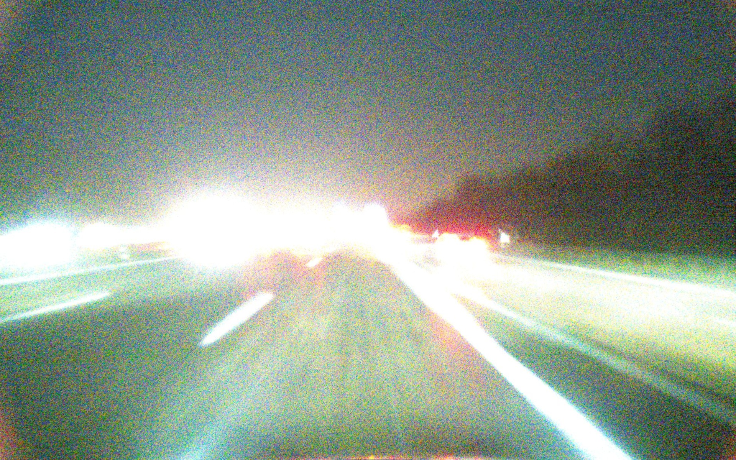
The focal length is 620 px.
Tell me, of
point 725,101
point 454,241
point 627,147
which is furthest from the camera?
point 627,147

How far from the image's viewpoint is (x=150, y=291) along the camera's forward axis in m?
14.0

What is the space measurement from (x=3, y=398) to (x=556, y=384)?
16.6 feet

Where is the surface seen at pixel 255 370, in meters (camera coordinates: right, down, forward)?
(-1.25, 1.44, 6.49)

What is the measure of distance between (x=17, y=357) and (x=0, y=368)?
2.07 ft

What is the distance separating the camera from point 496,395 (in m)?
5.62

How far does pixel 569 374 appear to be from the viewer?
21.3ft

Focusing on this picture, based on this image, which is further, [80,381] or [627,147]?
[627,147]

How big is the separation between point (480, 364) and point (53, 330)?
602 cm

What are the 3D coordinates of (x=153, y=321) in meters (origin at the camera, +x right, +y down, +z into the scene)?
(-3.54, 1.45, 9.93)

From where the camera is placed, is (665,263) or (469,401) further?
(665,263)

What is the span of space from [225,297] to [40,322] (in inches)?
144

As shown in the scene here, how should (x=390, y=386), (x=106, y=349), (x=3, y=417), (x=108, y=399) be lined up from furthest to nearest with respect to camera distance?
(x=106, y=349) > (x=390, y=386) > (x=108, y=399) > (x=3, y=417)

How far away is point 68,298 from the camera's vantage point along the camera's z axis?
42.3ft

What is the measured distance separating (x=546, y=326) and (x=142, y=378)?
6077 millimetres

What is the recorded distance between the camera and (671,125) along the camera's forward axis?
144ft

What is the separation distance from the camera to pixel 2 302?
11860 millimetres

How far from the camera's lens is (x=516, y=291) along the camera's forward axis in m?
14.9

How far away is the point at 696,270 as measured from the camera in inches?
952

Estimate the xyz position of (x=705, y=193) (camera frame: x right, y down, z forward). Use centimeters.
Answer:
(1728, -161, 3226)

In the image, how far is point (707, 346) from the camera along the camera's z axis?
26.5 ft

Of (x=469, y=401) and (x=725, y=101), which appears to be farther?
(x=725, y=101)

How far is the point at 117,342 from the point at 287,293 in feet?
19.3
